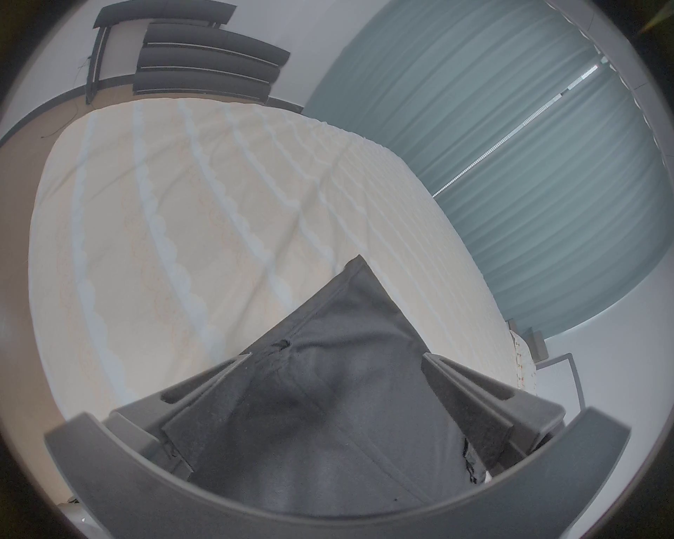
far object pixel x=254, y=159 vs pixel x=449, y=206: pixel x=449, y=206
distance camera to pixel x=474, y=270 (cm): 86
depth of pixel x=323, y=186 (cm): 30
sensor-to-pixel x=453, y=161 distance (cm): 112
